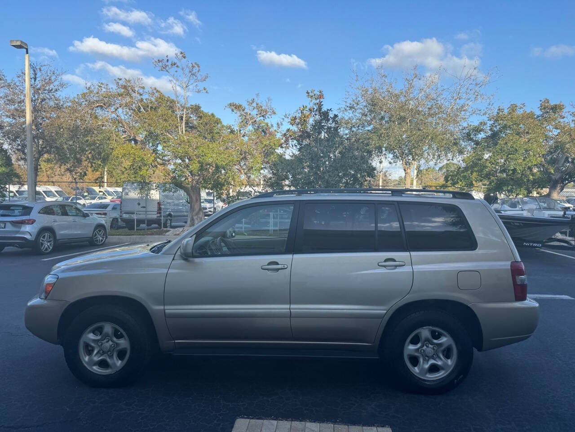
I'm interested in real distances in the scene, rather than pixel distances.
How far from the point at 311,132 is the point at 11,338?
38.5 ft

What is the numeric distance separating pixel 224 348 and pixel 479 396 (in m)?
2.27

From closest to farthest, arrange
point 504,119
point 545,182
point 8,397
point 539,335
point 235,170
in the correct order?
point 8,397, point 539,335, point 235,170, point 504,119, point 545,182

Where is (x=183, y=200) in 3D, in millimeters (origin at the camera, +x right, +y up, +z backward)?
(-5132, 765, -22422)

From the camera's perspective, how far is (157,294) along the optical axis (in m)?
3.96

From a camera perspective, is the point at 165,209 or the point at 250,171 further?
the point at 165,209

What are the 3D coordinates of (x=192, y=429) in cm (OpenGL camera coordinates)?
(-70, -157, -335)

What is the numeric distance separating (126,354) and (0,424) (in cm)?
102

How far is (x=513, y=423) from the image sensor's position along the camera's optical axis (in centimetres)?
348

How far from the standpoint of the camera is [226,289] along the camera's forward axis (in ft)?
12.9

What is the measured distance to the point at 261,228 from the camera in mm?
4539

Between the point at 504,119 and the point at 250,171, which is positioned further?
the point at 504,119

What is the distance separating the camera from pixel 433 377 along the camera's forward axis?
3.94 metres

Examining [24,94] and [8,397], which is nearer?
[8,397]

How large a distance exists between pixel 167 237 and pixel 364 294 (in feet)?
44.0

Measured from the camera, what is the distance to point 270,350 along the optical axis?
13.1ft

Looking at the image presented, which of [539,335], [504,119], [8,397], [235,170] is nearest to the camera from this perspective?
[8,397]

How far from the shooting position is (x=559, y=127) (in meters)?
25.2

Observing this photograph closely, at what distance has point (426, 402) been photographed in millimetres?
3834

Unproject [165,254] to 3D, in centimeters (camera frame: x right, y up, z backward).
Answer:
(-110, -35, -408)

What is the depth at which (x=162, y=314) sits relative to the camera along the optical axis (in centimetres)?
396

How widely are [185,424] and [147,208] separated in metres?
17.7

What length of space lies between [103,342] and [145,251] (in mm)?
898
